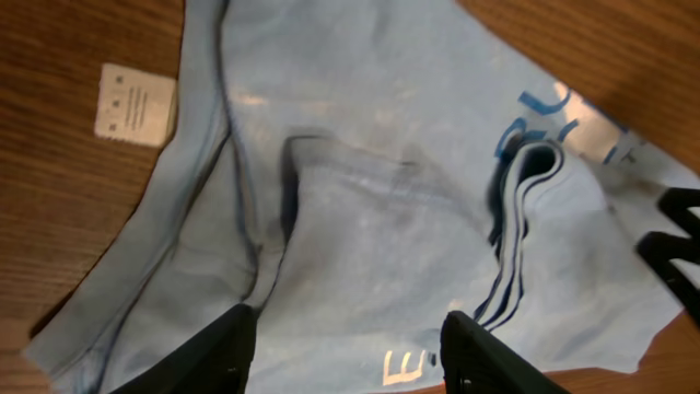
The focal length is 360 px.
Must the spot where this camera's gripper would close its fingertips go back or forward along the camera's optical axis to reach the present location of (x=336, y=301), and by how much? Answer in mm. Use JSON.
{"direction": "forward", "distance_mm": 64}

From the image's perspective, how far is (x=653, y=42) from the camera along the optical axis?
8.88 inches

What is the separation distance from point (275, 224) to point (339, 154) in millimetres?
43

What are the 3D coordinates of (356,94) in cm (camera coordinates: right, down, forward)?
(0.2, -4.8, 16.4)

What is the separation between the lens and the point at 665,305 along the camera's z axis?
0.933ft

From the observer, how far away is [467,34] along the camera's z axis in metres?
0.175

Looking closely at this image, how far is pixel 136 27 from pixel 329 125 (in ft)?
0.268

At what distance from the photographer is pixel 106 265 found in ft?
0.482

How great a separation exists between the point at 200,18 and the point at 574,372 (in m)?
0.401

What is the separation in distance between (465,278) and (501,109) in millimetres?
95

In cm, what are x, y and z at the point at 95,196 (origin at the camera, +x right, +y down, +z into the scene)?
(-10.0, -0.1, 13.8)

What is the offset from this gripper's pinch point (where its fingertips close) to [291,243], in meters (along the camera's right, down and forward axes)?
(-0.024, -0.015, 0.053)

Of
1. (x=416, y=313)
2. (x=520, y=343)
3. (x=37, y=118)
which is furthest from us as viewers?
(x=520, y=343)

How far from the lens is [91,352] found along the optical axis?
156 mm

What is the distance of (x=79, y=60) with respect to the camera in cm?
12.3

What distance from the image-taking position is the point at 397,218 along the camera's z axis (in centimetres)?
16.3

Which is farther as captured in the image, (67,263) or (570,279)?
(570,279)

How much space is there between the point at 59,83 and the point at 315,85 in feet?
0.304

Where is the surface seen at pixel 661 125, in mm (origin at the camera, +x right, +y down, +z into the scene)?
(226, -53, 256)

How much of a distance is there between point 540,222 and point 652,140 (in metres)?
0.130

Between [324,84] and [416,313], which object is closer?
[324,84]

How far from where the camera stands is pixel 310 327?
16.1cm

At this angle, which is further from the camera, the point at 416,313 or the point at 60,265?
the point at 416,313

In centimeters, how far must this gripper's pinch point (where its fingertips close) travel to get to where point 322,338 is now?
8.6

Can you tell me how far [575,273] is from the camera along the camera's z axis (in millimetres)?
232

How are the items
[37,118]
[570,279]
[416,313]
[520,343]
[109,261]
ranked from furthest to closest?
[520,343] → [570,279] → [416,313] → [109,261] → [37,118]

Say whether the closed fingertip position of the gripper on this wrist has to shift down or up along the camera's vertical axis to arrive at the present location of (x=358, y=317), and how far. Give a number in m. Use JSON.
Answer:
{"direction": "down", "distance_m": 0.023}
